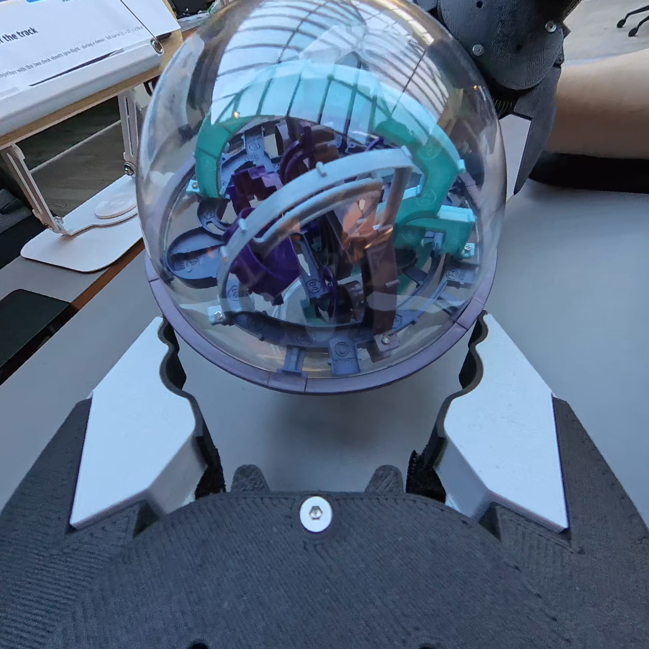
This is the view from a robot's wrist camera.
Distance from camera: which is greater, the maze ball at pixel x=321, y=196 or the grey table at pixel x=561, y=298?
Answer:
grey table
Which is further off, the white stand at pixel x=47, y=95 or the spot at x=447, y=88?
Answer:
white stand at pixel x=47, y=95
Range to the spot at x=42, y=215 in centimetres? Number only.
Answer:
31.7
